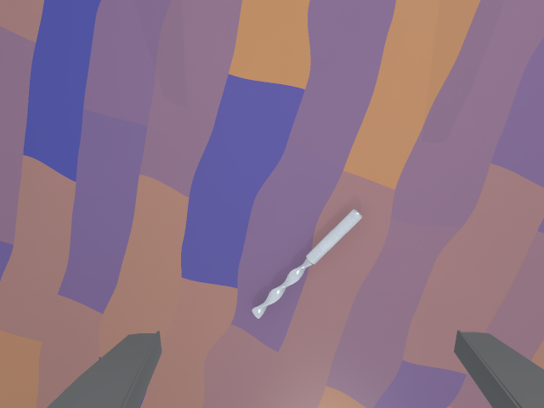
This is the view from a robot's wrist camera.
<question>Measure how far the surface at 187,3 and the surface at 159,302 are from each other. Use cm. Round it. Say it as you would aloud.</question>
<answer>eleven centimetres</answer>
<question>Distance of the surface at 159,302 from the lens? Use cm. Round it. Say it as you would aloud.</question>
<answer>sixteen centimetres</answer>
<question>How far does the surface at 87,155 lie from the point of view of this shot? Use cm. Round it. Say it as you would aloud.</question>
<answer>fourteen centimetres</answer>
